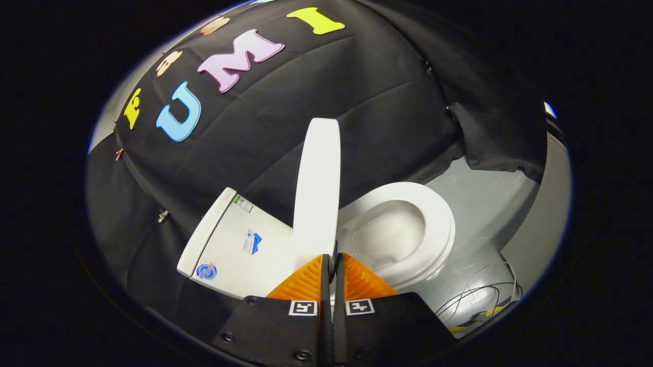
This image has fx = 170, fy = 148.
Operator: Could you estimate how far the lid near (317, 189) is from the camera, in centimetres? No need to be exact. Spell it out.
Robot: Fourteen centimetres
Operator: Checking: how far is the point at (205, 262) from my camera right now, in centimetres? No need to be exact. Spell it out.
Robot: Twenty-six centimetres
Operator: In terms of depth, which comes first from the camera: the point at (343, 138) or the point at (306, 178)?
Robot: The point at (306, 178)
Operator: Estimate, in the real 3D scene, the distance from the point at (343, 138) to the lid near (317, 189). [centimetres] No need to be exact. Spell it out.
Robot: Sixty centimetres
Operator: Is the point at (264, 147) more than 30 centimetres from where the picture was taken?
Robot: Yes
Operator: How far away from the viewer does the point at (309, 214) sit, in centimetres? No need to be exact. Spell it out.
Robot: Fourteen centimetres
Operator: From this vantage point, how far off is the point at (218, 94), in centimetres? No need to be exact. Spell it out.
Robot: Forty-eight centimetres
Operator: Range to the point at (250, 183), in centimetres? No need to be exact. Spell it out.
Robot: Seventy-four centimetres
